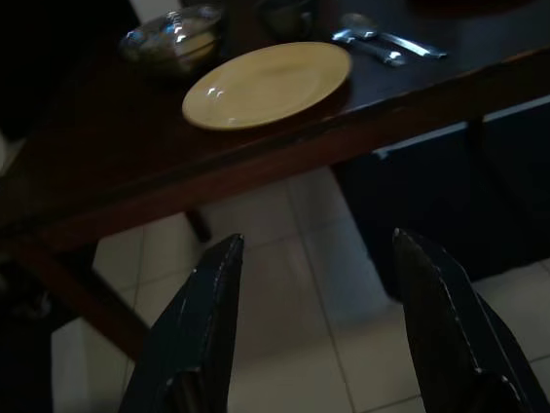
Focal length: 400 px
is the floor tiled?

yes, with light tiles.

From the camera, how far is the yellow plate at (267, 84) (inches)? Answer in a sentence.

Relative to the camera, the yellow plate at (267, 84) sits at a depth of 19.3 inches.

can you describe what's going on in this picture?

a dim view looks down at the edge of a dark wooden table with a yellow plate, a shiny bowl, a dark cup and some metal cutlery on it. below the table there's a light tiled floor with a dark area on the right. two dark gripper fingers reach in from the bottom of the view.

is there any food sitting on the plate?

no, the plate is empty.

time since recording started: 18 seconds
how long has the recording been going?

it's been going for 18 seconds.

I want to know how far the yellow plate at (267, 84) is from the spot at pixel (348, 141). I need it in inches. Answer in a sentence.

The real-world distance between the yellow plate at (267, 84) and the spot at pixel (348, 141) is approximately 5.3 inches.

